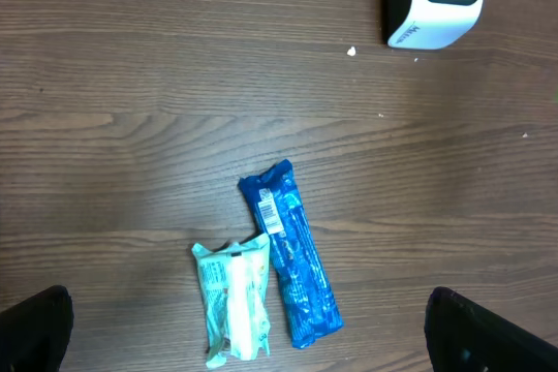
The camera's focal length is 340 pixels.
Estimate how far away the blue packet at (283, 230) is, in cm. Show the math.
True size ≈ 18.5 cm
Edges: (264, 173), (320, 336)
Apparent size = √((320 − 264)² + (336 − 173)²) = 172 px
Depth = focal length × true size ÷ apparent size = 340 × 18.5 ÷ 172 = 36.6 cm
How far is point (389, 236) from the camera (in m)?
0.406
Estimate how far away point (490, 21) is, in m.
0.449
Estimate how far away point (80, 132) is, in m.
0.343
